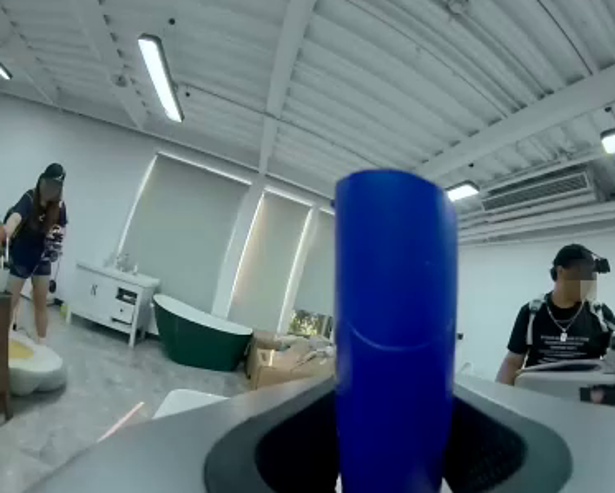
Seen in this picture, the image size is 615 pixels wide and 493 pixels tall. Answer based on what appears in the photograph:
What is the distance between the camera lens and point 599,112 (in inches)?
36.13

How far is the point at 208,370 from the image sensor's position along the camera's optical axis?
3061 millimetres

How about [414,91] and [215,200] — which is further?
[215,200]

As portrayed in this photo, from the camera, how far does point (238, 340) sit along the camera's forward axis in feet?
10.50

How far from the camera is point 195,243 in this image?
3.88 meters

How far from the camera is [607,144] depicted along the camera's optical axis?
0.82 meters

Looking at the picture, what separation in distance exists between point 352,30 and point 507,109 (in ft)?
4.43

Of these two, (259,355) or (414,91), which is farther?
(259,355)

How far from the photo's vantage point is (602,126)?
38.52 inches

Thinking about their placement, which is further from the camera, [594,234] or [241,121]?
[241,121]

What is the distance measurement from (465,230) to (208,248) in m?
3.89

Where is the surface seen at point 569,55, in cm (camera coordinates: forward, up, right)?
(77.6, 128.9, 149.0)

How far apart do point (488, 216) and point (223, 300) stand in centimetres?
402.5

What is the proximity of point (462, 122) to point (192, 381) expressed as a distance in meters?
3.81

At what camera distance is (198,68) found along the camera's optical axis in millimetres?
2287

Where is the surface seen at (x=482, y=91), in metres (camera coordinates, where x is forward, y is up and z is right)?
(1.423, 1.238, 1.233)

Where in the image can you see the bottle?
(396, 370)

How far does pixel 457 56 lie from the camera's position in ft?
4.21
